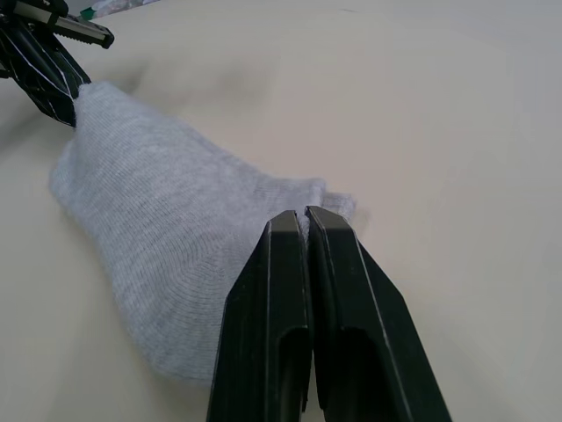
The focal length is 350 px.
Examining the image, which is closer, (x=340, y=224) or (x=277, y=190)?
(x=340, y=224)

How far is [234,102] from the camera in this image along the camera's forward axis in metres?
0.231

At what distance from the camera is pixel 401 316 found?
0.060 meters

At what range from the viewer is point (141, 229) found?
12.7 centimetres

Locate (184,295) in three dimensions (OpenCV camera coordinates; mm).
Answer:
(-29, 26, 101)

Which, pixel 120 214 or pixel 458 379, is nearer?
pixel 458 379

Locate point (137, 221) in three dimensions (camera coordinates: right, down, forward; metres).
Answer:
(-0.055, 0.005, 0.130)

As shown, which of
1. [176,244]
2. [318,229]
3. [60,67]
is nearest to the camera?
[318,229]

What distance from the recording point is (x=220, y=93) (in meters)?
0.245

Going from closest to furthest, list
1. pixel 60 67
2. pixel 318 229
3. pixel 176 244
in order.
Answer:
1. pixel 318 229
2. pixel 176 244
3. pixel 60 67

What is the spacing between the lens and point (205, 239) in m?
0.115

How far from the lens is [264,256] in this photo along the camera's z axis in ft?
0.226

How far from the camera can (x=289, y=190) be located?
0.447 feet

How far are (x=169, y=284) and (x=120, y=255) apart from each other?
3.1 centimetres

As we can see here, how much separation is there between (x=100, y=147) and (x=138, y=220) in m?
0.050

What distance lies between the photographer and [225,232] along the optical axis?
11.7 cm

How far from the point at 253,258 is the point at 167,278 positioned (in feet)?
0.158

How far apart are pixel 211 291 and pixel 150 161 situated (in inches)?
2.91

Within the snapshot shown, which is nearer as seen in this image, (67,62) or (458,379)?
(458,379)

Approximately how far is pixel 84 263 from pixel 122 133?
0.062 metres

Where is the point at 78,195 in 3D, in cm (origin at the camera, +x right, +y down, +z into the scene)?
(-9.3, -0.5, 15.6)

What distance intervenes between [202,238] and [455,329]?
8.1cm

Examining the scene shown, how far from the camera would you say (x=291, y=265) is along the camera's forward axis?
6.6 cm
